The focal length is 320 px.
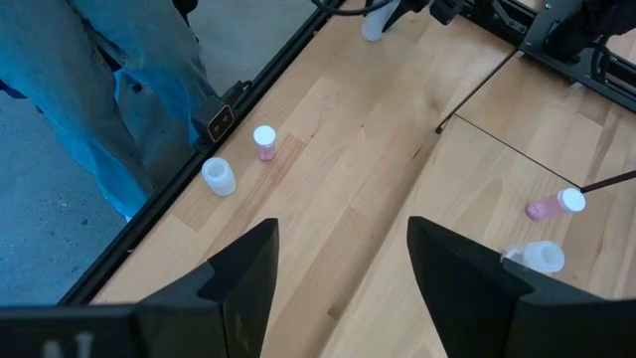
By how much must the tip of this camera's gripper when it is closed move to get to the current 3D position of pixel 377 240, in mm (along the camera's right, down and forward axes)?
(69, 63, 318)

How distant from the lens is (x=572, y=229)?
1.514 ft

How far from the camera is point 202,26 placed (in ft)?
4.706

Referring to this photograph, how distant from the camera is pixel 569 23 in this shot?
49.4 centimetres

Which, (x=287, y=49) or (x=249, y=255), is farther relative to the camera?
(x=287, y=49)

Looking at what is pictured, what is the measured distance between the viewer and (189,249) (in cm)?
40.1

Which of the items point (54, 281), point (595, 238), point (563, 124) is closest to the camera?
point (595, 238)

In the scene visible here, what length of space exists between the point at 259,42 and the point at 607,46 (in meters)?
1.212

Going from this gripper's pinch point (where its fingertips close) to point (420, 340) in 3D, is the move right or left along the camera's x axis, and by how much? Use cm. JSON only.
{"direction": "right", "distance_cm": 10.4}

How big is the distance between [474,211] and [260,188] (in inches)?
10.89

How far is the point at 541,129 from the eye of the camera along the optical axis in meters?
0.510

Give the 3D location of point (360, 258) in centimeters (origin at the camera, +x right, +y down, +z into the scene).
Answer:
(5.6, 10.3, 41.8)

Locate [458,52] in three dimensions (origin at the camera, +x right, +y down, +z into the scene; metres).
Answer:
(0.240, -0.212, 0.542)

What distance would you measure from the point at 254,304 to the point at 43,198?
149.5cm

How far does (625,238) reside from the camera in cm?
46.5

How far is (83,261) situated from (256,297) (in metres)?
1.356

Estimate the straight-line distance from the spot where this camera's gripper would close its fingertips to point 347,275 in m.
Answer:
0.319

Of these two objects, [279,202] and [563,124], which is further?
[563,124]

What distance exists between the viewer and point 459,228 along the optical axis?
39.7cm

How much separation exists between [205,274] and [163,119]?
134.4 cm

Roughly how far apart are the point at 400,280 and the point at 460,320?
1.012 feet

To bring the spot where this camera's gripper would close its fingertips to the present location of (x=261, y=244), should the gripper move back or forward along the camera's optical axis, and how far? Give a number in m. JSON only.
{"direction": "back", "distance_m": 0.027}

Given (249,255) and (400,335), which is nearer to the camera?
(249,255)

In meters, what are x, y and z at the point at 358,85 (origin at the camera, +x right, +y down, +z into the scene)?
(0.065, -0.144, 0.501)

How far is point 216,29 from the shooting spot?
1.434m

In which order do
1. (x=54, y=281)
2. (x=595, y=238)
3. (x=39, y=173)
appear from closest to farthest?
(x=595, y=238), (x=54, y=281), (x=39, y=173)

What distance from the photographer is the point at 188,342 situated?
0.148 feet
